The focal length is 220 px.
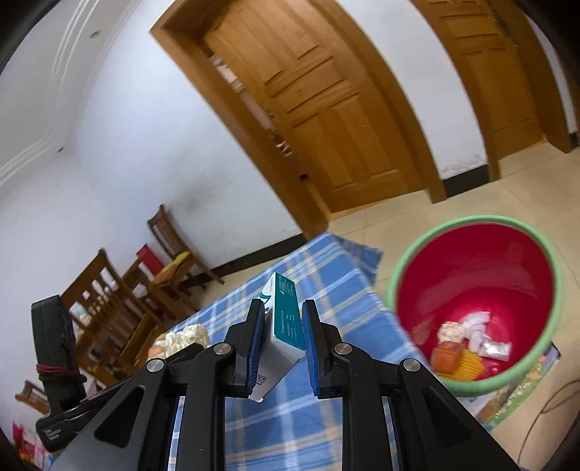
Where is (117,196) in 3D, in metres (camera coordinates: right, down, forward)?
(-1.758, -0.538, 1.835)

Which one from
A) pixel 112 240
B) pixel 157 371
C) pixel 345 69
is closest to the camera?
pixel 157 371

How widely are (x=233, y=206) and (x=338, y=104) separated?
3.289 ft

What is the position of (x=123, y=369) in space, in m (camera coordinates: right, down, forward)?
(-0.803, 0.604, 0.773)

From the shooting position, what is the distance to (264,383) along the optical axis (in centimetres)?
9.5

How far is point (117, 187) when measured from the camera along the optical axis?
1751 millimetres

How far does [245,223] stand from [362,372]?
1.63 meters

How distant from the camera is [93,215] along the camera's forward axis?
2.22 m

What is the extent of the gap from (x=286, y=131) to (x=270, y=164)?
1.230ft

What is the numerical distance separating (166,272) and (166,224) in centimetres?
40.2

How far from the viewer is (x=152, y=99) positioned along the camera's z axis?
45.02 inches

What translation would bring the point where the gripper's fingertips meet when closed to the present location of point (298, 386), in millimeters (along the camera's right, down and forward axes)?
(14, 117, 86)

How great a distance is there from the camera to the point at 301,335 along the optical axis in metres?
0.10

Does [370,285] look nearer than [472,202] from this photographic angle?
Yes

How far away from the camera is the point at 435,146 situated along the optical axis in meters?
0.90

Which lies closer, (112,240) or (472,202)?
(472,202)

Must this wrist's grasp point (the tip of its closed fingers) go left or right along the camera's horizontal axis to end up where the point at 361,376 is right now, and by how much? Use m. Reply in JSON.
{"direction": "right", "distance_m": 0.023}

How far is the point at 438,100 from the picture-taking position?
740mm

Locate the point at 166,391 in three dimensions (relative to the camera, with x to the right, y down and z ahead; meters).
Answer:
(-0.040, 0.049, 0.057)

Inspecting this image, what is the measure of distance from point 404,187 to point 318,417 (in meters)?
1.50

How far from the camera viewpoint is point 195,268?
210.8 centimetres

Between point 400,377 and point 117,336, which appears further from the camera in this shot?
point 117,336

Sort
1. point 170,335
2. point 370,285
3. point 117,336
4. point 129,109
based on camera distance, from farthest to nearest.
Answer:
point 129,109 > point 117,336 > point 370,285 > point 170,335

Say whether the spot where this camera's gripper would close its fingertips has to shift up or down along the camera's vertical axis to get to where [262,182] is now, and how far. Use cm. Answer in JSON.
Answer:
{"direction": "up", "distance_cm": 45.5}

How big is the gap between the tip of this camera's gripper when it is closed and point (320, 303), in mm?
189

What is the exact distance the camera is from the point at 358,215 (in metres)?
1.54

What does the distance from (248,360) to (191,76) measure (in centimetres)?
152.9
